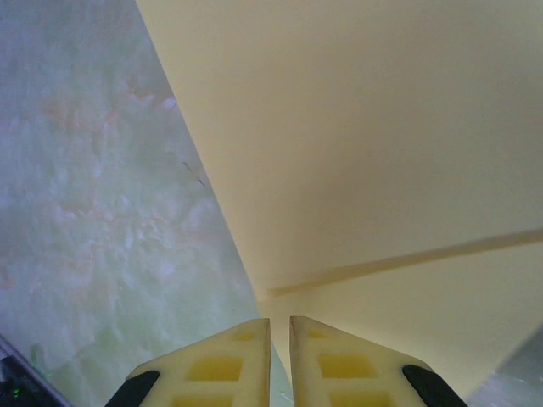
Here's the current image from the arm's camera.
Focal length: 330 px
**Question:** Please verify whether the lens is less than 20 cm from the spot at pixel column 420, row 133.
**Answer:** yes

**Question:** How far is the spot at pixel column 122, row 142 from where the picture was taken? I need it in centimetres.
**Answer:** 19.4 cm

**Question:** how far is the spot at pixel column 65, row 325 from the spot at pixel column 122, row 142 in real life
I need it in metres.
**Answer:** 0.205 m

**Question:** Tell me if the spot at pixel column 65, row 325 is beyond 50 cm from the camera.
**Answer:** no

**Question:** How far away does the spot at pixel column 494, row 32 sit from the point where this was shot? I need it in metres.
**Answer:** 0.080 m

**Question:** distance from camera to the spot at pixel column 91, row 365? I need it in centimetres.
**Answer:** 27.4 cm

